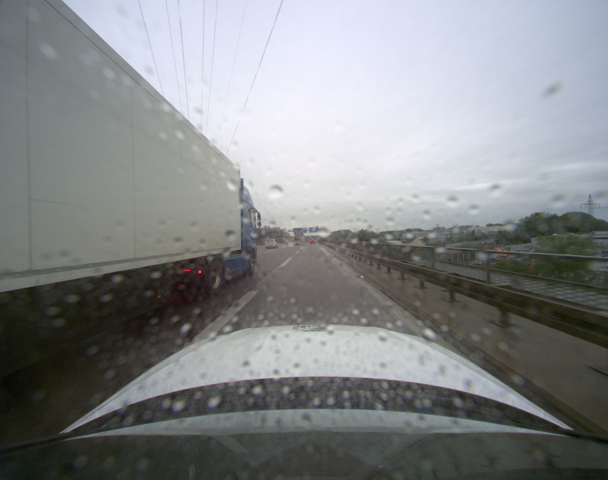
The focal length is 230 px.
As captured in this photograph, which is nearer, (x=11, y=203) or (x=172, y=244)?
(x=11, y=203)

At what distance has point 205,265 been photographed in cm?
557

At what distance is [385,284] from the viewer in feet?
22.7

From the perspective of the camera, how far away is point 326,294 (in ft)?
20.8

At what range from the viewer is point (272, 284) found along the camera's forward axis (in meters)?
7.90

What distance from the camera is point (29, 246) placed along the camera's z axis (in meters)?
1.98

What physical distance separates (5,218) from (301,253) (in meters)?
21.6

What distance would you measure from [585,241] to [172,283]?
38698mm

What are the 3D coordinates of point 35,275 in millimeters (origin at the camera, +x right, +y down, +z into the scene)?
(-2504, 336, 2084)

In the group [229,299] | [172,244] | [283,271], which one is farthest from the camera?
[283,271]

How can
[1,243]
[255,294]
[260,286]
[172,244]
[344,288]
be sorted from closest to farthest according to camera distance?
1. [1,243]
2. [172,244]
3. [255,294]
4. [344,288]
5. [260,286]

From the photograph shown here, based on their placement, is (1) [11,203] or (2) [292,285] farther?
(2) [292,285]

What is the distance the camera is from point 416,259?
8453 millimetres

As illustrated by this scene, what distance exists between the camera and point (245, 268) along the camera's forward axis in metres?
8.99

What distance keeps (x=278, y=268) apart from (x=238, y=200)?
501cm

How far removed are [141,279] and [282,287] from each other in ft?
14.4

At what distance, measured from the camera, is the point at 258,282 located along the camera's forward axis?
8.37 m

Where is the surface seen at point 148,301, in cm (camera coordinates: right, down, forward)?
(-246, 95, 349)

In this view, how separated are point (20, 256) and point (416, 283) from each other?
7.55 metres

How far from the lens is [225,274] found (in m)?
6.81

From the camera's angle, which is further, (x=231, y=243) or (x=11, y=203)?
(x=231, y=243)

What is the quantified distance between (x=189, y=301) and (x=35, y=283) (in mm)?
2820

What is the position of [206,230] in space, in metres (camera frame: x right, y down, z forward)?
(-2.47, -0.19, 5.53)
